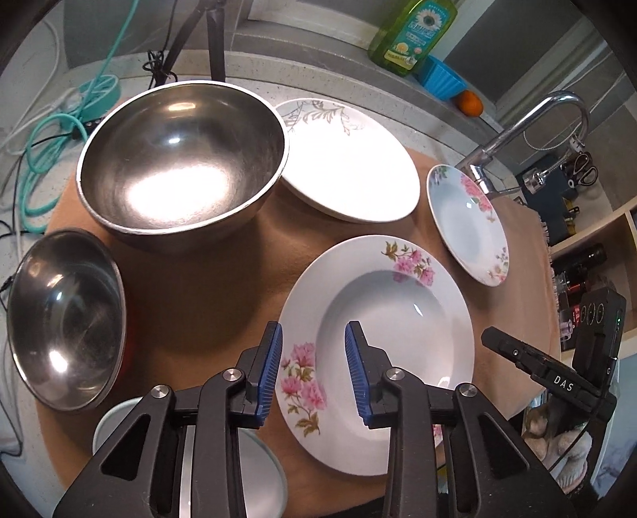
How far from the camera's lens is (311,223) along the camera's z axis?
0.698ft

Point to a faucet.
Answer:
(515, 129)

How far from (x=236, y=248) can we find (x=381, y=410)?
154 millimetres

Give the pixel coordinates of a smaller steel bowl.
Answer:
(64,318)

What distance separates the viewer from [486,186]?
1.073 feet

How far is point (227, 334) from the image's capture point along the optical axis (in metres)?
0.160

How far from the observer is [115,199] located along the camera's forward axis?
0.123 meters

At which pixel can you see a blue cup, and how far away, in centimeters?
(442, 80), 33.2 centimeters

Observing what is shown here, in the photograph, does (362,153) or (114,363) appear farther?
(362,153)

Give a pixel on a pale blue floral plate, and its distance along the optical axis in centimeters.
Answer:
(466, 222), 30.5 centimeters

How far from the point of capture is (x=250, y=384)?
0.074 metres

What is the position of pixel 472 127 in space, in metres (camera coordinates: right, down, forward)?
(0.368, -0.318, 0.414)

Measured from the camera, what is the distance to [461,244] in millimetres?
285

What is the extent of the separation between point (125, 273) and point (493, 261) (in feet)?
1.365

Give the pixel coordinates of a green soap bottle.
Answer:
(414, 36)

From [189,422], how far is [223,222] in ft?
0.302

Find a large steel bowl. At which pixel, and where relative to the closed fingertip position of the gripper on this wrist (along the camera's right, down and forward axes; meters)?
[183, 159], offset (-0.103, -0.118, 0.030)

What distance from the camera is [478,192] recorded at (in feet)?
1.007

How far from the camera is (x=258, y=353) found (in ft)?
0.302

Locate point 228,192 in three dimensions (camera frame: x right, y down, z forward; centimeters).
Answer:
(-6.3, -5.3, 16.8)

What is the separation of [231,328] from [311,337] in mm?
56

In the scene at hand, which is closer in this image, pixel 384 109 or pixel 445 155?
pixel 384 109

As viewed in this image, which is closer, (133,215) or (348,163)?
(133,215)
